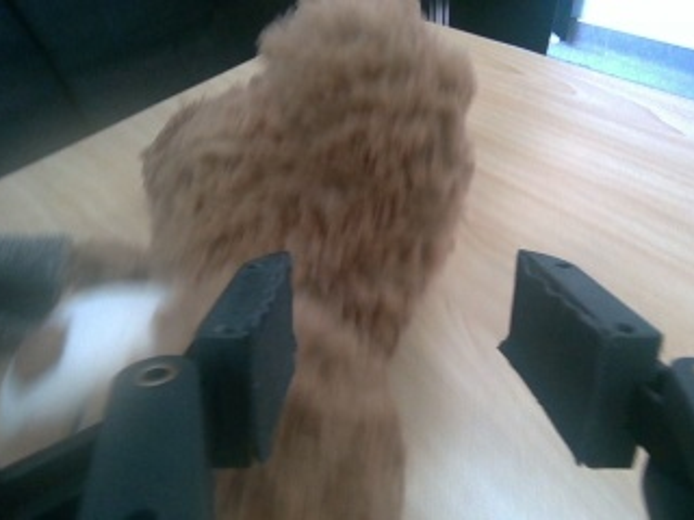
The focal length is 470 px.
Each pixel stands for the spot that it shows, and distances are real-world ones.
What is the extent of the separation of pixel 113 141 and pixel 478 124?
0.31 meters

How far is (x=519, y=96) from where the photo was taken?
0.38 metres

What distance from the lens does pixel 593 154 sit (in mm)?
318

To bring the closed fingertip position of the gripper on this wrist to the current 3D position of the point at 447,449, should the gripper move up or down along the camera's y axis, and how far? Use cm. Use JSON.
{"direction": "down", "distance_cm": 7.6}

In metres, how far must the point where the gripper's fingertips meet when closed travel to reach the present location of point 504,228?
0.19

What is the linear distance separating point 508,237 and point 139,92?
1.02 meters

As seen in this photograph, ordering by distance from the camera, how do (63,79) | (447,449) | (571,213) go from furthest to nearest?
(63,79)
(571,213)
(447,449)

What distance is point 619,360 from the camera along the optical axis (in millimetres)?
70

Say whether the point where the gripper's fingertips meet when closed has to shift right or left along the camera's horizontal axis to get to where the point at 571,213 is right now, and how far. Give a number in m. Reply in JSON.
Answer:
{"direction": "right", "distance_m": 0.125}

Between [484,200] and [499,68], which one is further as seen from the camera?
[499,68]

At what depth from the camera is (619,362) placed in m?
0.07

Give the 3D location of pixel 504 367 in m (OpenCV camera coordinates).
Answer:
(0.076, 0.052, 0.224)

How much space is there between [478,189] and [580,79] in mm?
168

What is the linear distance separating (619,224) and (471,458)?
6.65 inches

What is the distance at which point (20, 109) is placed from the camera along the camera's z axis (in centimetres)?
93.9

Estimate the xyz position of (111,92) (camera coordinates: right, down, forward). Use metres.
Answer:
(-0.505, -0.362, 1.028)

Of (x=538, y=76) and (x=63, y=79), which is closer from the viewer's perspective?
(x=538, y=76)

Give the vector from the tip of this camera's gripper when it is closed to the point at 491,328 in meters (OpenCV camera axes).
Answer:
(0.062, 0.029, 0.128)

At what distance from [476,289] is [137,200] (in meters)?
0.25

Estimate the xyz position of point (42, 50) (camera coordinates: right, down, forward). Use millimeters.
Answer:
(-587, -404, 924)

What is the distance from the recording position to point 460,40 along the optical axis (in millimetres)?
464

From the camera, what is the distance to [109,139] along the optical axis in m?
0.42

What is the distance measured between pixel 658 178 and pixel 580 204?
57mm

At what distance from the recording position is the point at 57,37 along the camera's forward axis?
3.053ft

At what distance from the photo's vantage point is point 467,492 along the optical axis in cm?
18.9

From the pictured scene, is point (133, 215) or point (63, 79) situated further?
point (63, 79)

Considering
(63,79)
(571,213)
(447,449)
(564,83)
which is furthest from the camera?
(63,79)
